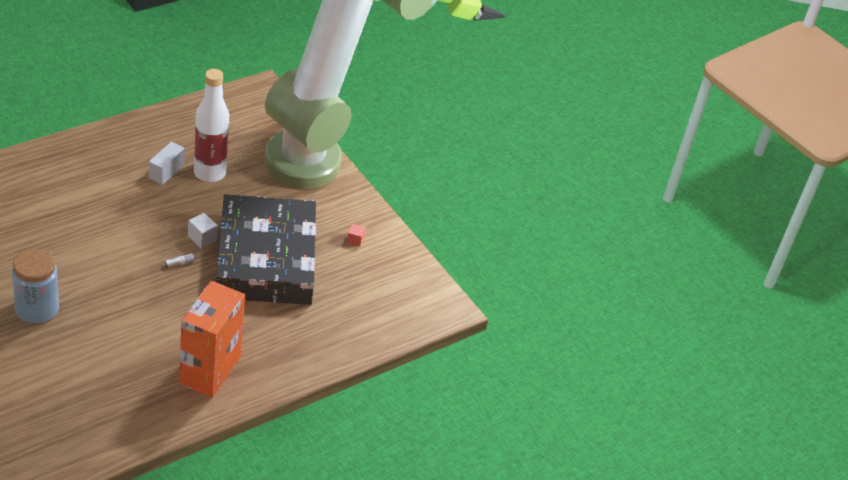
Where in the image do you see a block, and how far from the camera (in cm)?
(202, 230), 260.5 cm

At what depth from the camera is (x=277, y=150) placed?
2790mm

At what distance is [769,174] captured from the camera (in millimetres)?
4224

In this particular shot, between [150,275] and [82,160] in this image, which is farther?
[82,160]

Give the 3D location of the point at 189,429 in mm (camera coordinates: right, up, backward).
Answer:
(-371, -300, -2345)

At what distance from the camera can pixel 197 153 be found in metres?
2.720

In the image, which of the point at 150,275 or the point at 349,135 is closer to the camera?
the point at 150,275

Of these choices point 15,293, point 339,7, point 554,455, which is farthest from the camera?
point 554,455

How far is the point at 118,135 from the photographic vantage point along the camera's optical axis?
281.2 centimetres

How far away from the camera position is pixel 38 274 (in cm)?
238.3

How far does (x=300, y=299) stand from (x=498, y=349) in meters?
1.133

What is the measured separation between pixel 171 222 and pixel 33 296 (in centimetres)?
34.1

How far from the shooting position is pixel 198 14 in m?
4.395

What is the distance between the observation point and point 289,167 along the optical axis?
108.70 inches

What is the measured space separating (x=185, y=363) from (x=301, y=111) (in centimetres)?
55.1

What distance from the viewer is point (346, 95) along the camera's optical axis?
166.12 inches

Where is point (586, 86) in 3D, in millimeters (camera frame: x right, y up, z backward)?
(483, 456, -4401)

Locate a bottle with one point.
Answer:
[211, 131]

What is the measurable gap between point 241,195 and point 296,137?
0.488 ft
